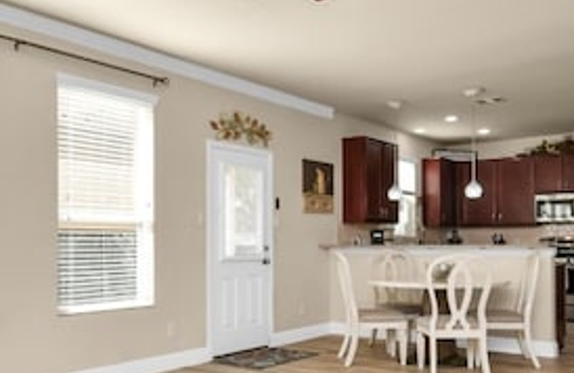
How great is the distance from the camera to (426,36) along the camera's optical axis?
15.9 feet

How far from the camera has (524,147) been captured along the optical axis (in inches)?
368

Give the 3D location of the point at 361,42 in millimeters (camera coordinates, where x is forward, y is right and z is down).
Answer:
(5000, 598, -1127)

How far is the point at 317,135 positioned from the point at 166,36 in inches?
108

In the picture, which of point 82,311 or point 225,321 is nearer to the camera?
point 82,311

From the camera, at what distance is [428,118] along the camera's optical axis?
8096 mm

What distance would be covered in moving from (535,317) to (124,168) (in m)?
4.01

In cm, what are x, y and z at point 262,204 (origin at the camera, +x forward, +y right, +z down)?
(640, -24, 20)

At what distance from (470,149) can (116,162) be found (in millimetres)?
6521

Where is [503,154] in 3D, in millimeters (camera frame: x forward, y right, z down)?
(9543, 3360, -483)

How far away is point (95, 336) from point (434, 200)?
5.90m

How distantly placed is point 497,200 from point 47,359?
6874mm

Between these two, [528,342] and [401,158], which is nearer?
[528,342]

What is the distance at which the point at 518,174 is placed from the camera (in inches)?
353

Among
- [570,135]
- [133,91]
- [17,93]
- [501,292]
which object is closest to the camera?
[17,93]

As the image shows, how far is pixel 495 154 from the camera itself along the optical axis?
9.63 meters

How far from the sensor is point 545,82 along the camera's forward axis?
20.4ft

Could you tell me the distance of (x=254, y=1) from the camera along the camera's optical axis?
4.14 meters

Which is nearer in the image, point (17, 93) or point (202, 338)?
point (17, 93)

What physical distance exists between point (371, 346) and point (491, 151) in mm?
4614

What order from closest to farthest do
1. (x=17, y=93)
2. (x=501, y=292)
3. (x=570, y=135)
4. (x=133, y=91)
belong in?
(x=17, y=93) < (x=133, y=91) < (x=501, y=292) < (x=570, y=135)

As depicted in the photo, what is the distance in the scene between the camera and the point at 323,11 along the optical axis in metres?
4.33

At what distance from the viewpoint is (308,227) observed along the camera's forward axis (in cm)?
707
